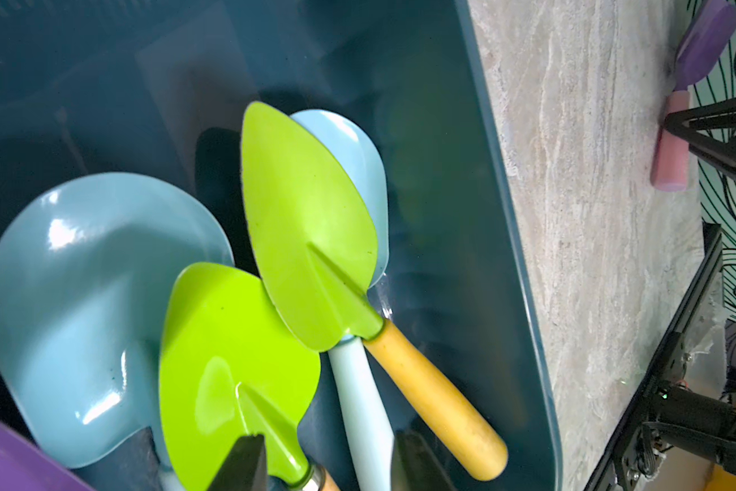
### When painting this scene from back to front, would the yellow handle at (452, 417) be painted after the pale blue shovel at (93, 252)?
no

### Does the pale blue shovel come before or after the image centre in a left-to-right scan?
before

### A shout from the camera bounces off each object. Which of the pale blue shovel or the yellow handle sends its echo back slower?
the yellow handle

### Is a rightward sweep from the image centre the one that risks meeting the pale blue shovel?
no

